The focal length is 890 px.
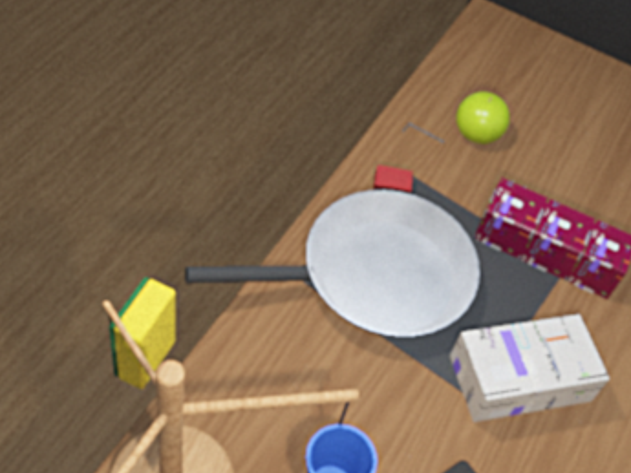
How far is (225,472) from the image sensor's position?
1.063 metres

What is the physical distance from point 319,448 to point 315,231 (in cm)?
35.8

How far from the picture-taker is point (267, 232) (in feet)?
8.033

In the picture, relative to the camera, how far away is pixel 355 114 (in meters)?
2.752

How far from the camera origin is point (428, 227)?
130.7 centimetres

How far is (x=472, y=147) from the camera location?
1437 mm

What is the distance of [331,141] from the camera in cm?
267.4

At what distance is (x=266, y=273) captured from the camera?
46.49 inches

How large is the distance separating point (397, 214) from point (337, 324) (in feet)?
0.665

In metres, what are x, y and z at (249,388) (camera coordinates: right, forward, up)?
(-0.084, 1.144, -0.192)

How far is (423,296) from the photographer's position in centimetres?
125.1

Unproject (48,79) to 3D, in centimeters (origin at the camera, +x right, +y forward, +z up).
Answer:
(-81.0, 268.1, 47.8)

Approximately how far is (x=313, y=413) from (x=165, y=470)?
0.222m
